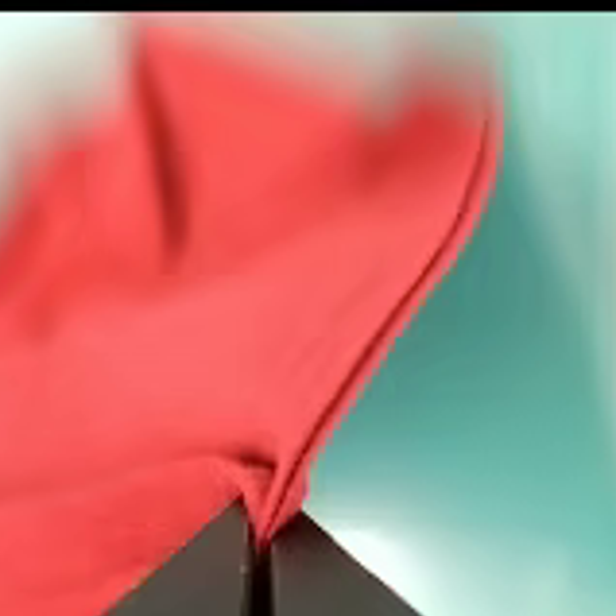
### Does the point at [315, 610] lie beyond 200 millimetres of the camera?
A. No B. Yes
A.

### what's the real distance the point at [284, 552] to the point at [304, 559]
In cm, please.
0.5 centimetres

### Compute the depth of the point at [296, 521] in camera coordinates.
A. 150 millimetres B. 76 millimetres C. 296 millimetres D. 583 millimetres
A.

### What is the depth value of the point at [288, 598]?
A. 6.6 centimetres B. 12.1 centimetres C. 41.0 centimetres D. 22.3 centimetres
B.

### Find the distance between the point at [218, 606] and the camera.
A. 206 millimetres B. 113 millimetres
B.

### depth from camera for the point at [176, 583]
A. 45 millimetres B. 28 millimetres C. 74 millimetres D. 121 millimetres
D.

